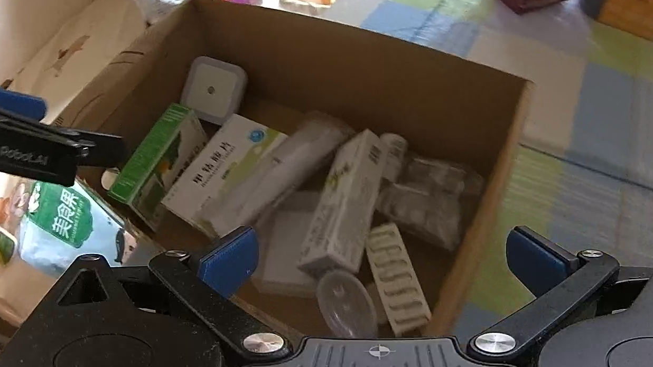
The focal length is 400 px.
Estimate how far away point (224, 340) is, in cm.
5.8
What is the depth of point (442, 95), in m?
0.30
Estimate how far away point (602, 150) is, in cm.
37.3
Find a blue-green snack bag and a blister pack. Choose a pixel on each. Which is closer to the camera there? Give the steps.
Blue-green snack bag: at (63, 218), depth ≈ 40.9 cm
Blister pack: at (395, 279), depth ≈ 26.0 cm
Depths: 26.0 < 40.9
Closer to the camera: blister pack
